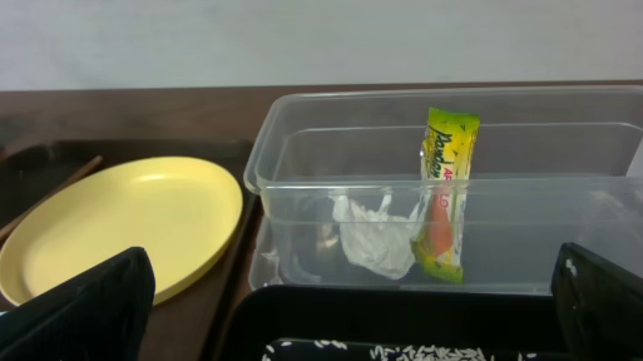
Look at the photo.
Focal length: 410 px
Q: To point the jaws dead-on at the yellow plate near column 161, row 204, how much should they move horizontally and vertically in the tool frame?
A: 6.9 inches left, 5.8 inches down
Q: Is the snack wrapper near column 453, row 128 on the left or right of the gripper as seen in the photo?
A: Right
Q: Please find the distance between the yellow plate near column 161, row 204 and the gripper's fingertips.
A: About 13.2 inches
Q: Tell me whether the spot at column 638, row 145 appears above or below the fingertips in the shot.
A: Above
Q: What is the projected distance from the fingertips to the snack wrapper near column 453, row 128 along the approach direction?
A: About 9.0 inches
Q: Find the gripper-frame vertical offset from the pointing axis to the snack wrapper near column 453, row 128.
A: 2.4 inches down
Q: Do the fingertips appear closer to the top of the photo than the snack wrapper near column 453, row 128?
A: No
